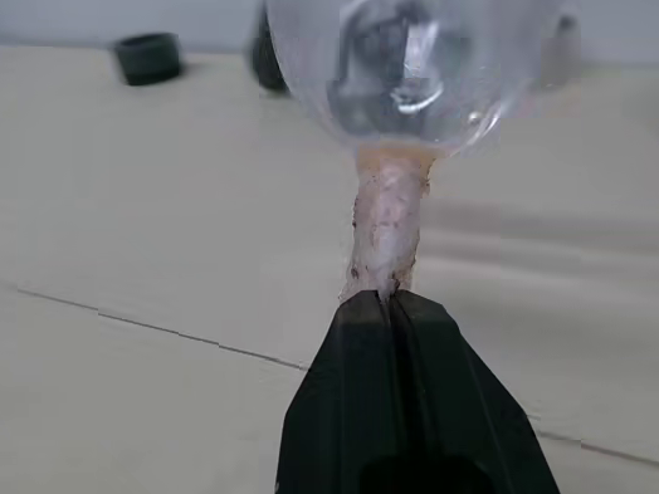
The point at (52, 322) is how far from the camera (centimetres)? 21.8 centimetres.
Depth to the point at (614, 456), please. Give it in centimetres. 14.6 centimetres.
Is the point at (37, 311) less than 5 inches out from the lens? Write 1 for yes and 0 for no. 0
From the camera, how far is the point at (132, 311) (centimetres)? 22.0 centimetres.
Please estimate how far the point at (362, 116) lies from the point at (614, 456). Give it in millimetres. 125 millimetres.
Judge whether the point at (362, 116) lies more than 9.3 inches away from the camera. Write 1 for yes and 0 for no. 0
